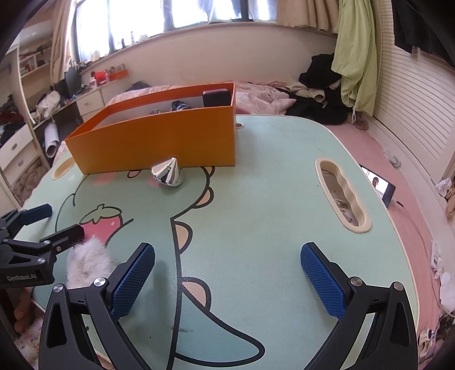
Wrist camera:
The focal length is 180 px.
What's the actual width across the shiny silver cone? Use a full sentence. In reality, the shiny silver cone is 2.5 cm wide.
